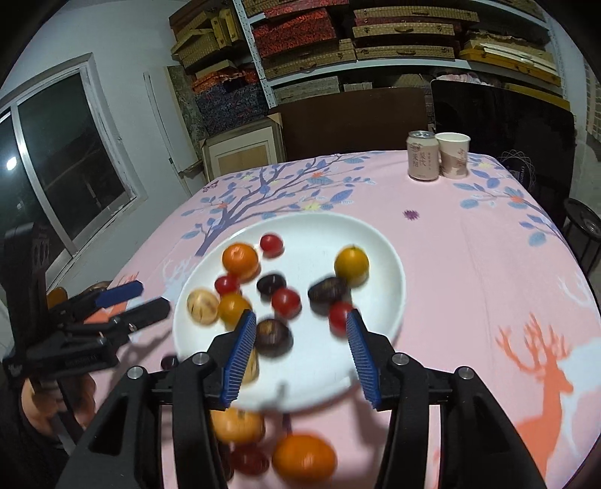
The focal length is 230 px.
**Question:** Is the red cherry tomato at (284, 299)'s width under 2 cm?
**Answer:** no

**Question:** What's the camera depth reading for the orange at (303, 455)? Reply in plain English.
**Answer:** It's about 11.1 cm away.

**Question:** Which one's further back, the white plate or the can? Reply in plain English.
**Answer:** The can.

**Question:** Please report the distance between the lens and the red cherry tomato at (284, 299). Reply in plain English.
**Answer:** The camera is 22.3 cm from the red cherry tomato at (284, 299).

